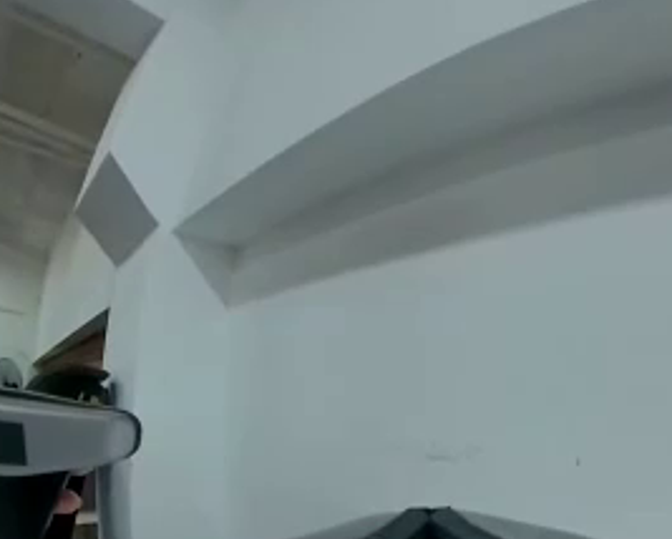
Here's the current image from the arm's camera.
Depth estimate for pixel (x=529, y=469), please.
[a] 1215 millimetres [b] 648 millimetres [c] 185 millimetres [d] 346 millimetres
d

So how far away from us is pixel (x=190, y=285) in this picture?
[a] 2806 millimetres [b] 5053 millimetres [c] 865 millimetres [d] 1558 millimetres
c

Give me the range from the camera to pixel (x=268, y=94).
[a] 1424 millimetres [b] 689 millimetres [c] 2942 millimetres [d] 334 millimetres
b

Pixel (x=247, y=265) is how far from the camera?
[a] 1501 millimetres [b] 2538 millimetres [c] 888 millimetres
c

Estimate the real-world distance between pixel (x=190, y=285) and pixel (x=192, y=346).
[a] 230 millimetres [b] 681 millimetres [c] 396 millimetres [d] 134 millimetres
d

Could you work out the distance between pixel (x=595, y=167) and pixel (x=247, y=265)?
[a] 1514 millimetres [b] 6672 millimetres [c] 722 millimetres [d] 3179 millimetres
c

